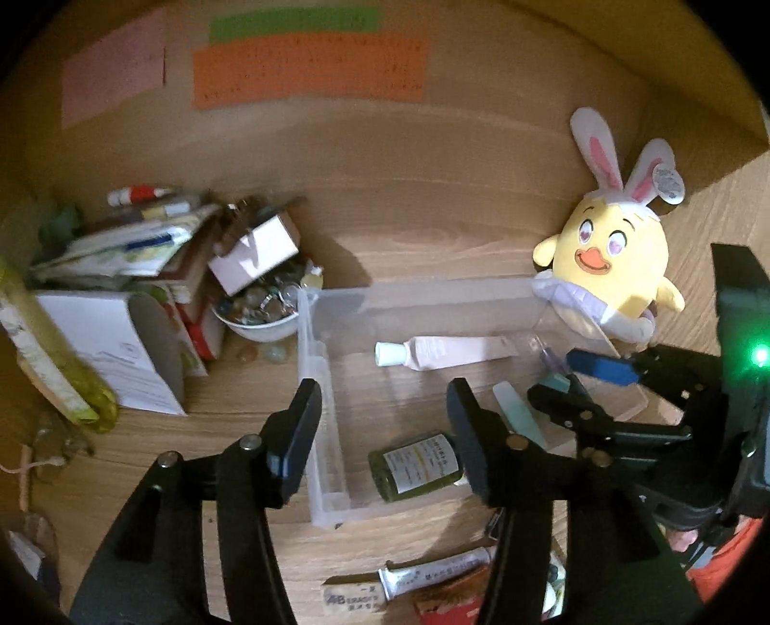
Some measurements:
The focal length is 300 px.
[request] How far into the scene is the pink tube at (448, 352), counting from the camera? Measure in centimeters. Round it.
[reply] Looks like 27 centimeters.
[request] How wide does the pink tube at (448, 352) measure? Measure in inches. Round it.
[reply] Maybe 1 inch.
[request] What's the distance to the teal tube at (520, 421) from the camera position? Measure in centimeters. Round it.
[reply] Maybe 22 centimeters.
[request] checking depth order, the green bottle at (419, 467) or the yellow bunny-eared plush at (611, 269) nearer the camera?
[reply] It looks like the green bottle is nearer.
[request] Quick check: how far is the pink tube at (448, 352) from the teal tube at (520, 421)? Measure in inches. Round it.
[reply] They're about 4 inches apart.
